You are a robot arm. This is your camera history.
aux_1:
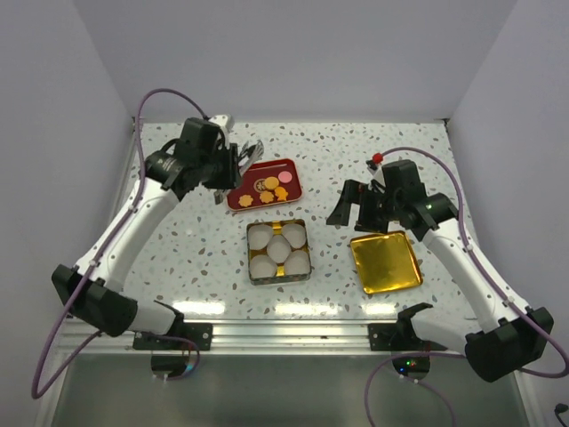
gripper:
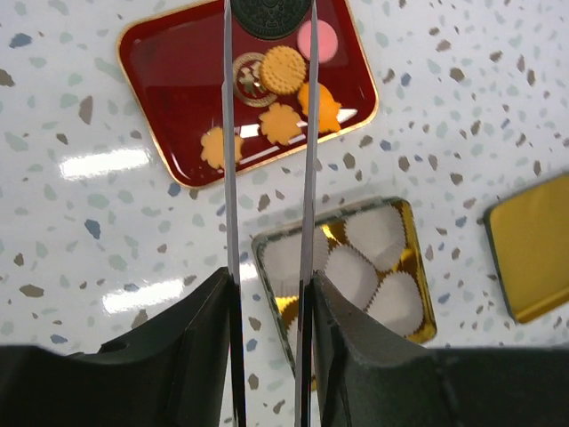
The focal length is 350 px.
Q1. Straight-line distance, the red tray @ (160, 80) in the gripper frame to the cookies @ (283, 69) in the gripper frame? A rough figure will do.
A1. Roughly 0.13 metres

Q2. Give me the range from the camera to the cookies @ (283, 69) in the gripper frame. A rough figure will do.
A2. Roughly 0.36 metres

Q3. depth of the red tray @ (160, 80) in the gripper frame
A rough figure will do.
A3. Roughly 0.35 metres

